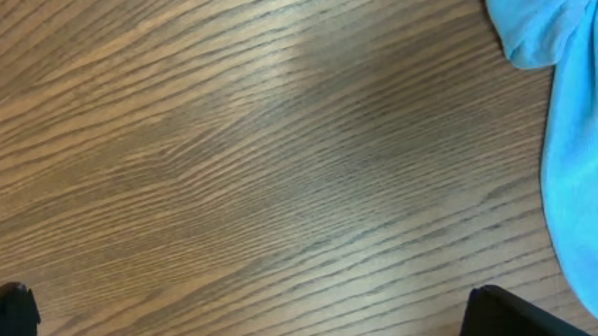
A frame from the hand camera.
> Are the camera and the surface at (x=318, y=104) separated by more than 60 centimeters?
(A) Yes
(B) No
B
> If I'm looking through this camera, how far away is the surface at (x=360, y=335)?
(A) 16.9 centimeters
(B) 31.5 centimeters
B
> What's the range from the camera to the surface at (x=206, y=58)?
(A) 17.1 centimeters
(B) 11.5 centimeters
(C) 38.4 centimeters
(D) 25.6 centimeters
D
> closest to cam between the surface at (x=91, y=278) and the surface at (x=332, y=153)?
(A) the surface at (x=332, y=153)
(B) the surface at (x=91, y=278)
A
> Straight-line distance, the surface at (x=206, y=58) to the surface at (x=91, y=278)?
(A) 30.2 centimeters
(B) 18.9 centimeters
B
> Kindly provide the distance between the surface at (x=318, y=104) and the surface at (x=27, y=105).
(A) 18.9 centimeters
(B) 30.4 centimeters
(C) 49.0 centimeters
(D) 78.8 centimeters
A
> Estimate depth: the surface at (x=573, y=306).
(A) 28.6 centimeters
(B) 44.5 centimeters
A
